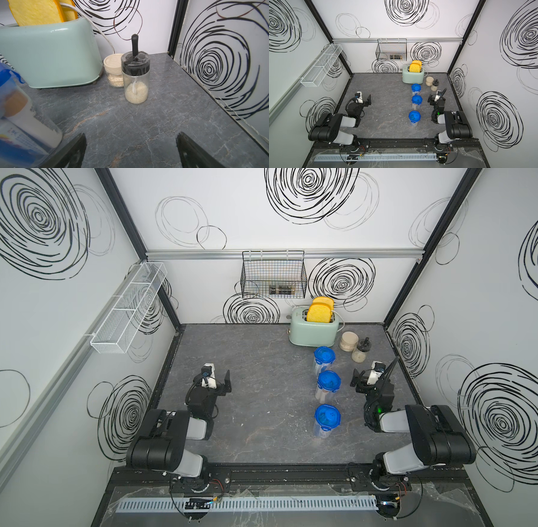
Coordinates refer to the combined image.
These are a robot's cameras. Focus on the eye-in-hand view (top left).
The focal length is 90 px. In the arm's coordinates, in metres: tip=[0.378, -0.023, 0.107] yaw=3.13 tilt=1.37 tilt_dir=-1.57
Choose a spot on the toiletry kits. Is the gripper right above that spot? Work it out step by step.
Toiletry kits: at (33, 120)
Where the gripper would land: (135, 166)
Error right in the image ~ -0.140 m
Error up in the image ~ 0.028 m
Image right, in the arm's axes = (cos(yaw), sin(yaw)) = (cos(3.13), sin(3.13)) = (-1.000, 0.012)
Image up, in the arm's axes = (-sin(yaw), cos(yaw)) = (-0.012, -1.000)
Move = error right * image right + error up * image up = -0.140 * (-1.000, 0.012) + 0.028 * (-0.012, -1.000) = (0.140, -0.030) m
Goal = tip + move = (0.378, -0.023) + (0.140, -0.030) = (0.518, -0.053) m
Length of the move = sqrt(0.140**2 + (-0.030)**2) = 0.143 m
Lined up (within 0.02 m)? 0.143 >= 0.02, so no
